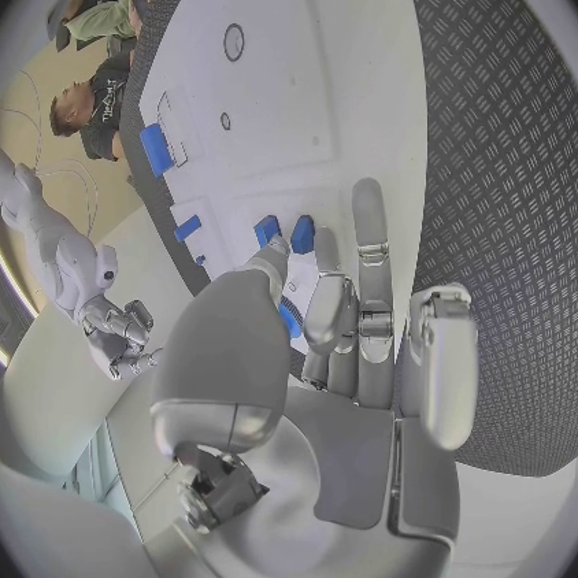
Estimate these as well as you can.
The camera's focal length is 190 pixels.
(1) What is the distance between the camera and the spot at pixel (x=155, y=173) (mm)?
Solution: Approx. 201 millimeters
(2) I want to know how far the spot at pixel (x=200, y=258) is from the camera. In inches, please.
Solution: Approx. 11.4 inches
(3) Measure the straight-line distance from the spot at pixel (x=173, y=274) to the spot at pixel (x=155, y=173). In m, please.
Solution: Approx. 1.338 meters
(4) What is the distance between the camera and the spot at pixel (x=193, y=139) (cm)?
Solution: Approx. 15.2 centimeters
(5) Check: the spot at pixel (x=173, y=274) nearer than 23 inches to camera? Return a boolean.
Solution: False
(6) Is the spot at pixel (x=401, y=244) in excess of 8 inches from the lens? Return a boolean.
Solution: False
